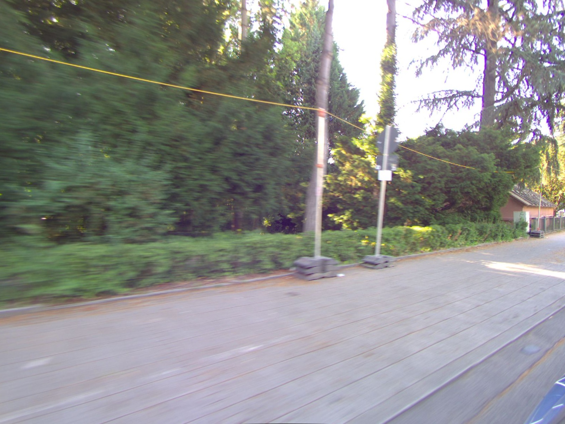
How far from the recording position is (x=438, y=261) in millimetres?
8348

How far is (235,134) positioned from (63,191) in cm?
403

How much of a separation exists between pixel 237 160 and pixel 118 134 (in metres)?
2.34

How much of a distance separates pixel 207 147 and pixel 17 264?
12.6ft

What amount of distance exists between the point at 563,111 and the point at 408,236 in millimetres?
15214

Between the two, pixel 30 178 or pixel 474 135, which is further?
pixel 474 135

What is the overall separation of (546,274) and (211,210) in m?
7.24

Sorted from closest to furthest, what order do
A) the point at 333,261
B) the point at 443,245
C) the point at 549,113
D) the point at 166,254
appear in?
the point at 166,254
the point at 333,261
the point at 443,245
the point at 549,113

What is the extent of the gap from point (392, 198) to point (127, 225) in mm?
8443

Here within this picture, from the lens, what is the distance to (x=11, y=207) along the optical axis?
4.85 m

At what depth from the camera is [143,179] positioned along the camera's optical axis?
18.9ft

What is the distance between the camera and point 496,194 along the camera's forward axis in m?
13.3

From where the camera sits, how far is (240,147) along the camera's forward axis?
7.44 m

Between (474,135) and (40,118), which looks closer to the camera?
(40,118)

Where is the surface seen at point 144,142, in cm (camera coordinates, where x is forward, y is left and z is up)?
(589, 231, 111)

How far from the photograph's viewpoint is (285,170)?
35.1 ft

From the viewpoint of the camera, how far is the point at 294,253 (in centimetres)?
681

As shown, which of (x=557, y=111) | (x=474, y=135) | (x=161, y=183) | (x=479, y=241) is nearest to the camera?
(x=161, y=183)

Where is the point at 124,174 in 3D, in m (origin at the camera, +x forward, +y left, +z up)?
(5.52, 2.47, 0.57)

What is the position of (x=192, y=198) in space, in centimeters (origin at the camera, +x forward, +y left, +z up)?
(700, 179, 27)

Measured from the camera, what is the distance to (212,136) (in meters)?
7.18

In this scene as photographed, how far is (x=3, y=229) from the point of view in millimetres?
5228

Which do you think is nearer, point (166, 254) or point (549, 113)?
point (166, 254)
